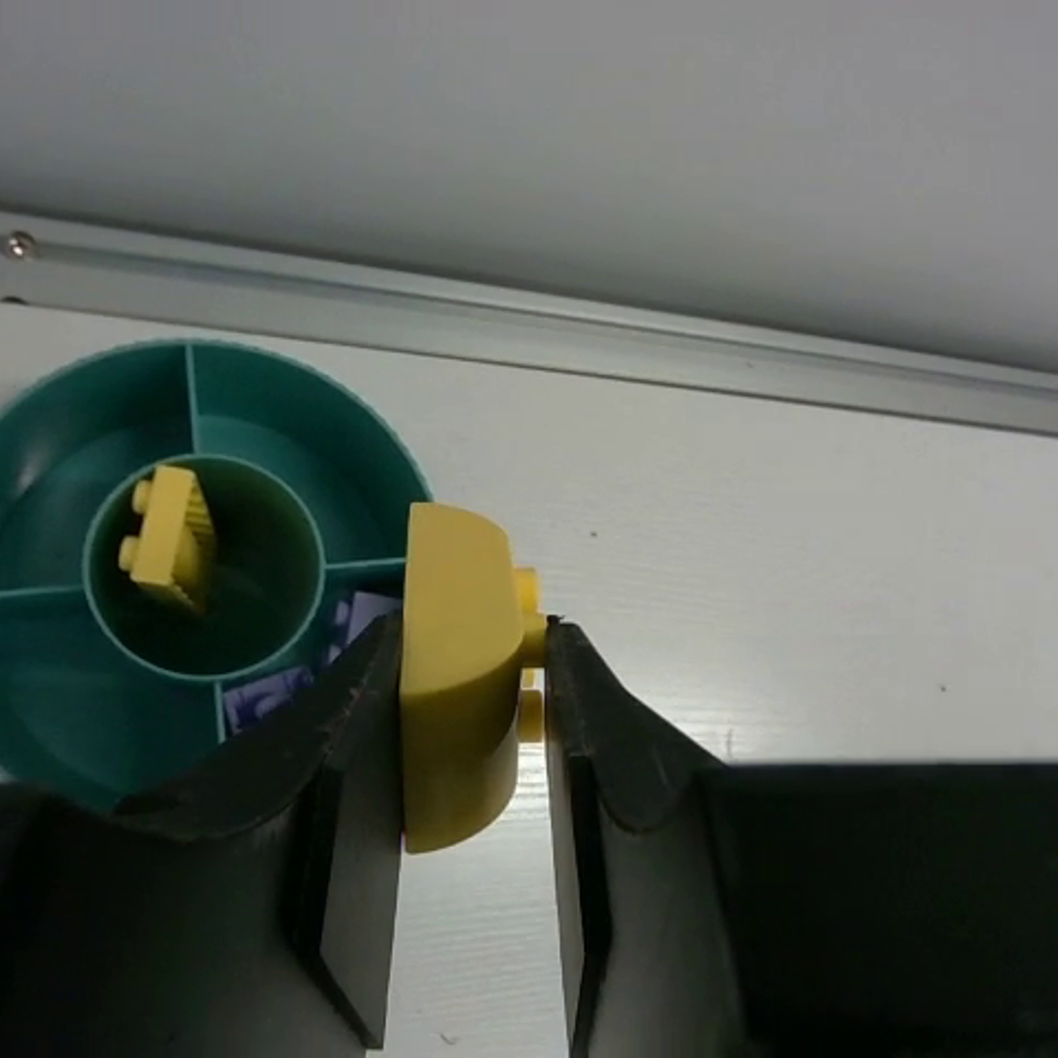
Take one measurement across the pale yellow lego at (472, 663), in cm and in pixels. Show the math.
Actual span ≈ 5.6 cm
Edge pixels: (466, 836), (478, 517)
Span in pixels = sqrt((478 - 466)^2 + (836 - 517)^2) = 319 px
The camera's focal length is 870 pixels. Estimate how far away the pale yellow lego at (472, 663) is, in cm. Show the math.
Distance = focal length * actual span / span in pixels = 870 * 5.6 / 319 = 15.3 cm
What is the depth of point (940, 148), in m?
0.333
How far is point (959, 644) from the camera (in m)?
0.470
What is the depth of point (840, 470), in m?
0.465
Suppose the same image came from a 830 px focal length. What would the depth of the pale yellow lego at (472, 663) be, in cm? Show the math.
Distance = focal length * actual span / span in pixels = 830 * 5.6 / 319 = 14.6 cm
